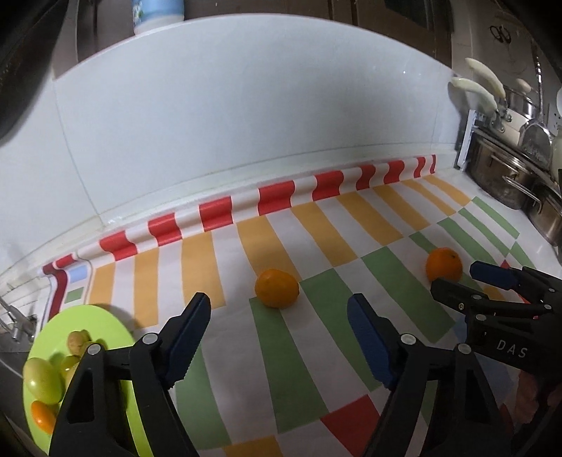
**Question:** How wide do my fingers need to spread to hold the small orange at (276,288)?
**Answer:** about 1.4 in

**Question:** So how far is the green plate at (104,327) from the small orange at (276,288)?
**Answer:** about 6.5 in

